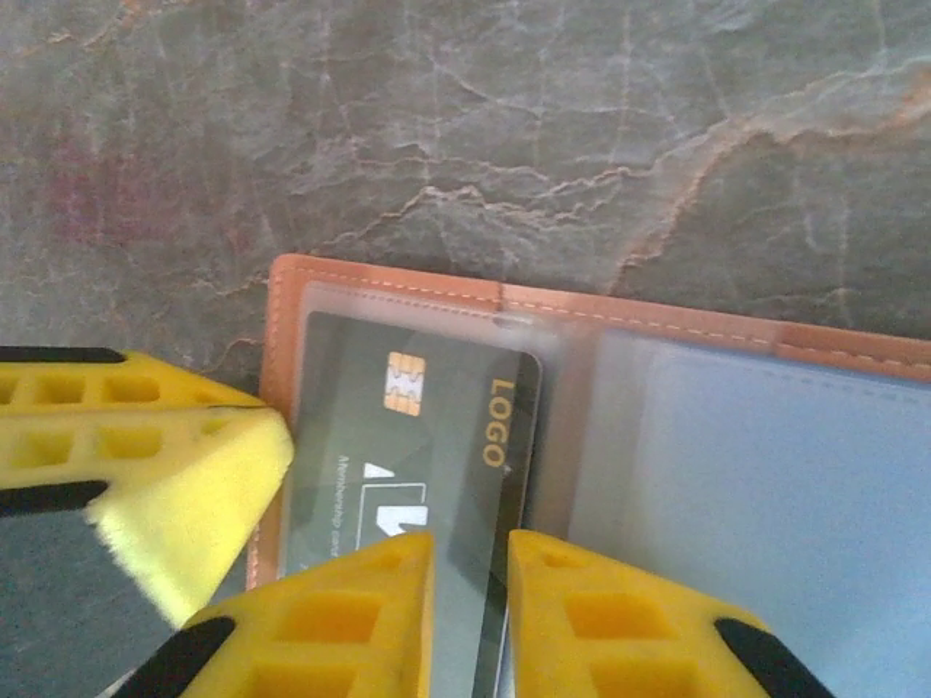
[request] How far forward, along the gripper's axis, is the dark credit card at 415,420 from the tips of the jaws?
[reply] It's 0.022 m.
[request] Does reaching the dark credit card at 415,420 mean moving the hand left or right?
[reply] Left.
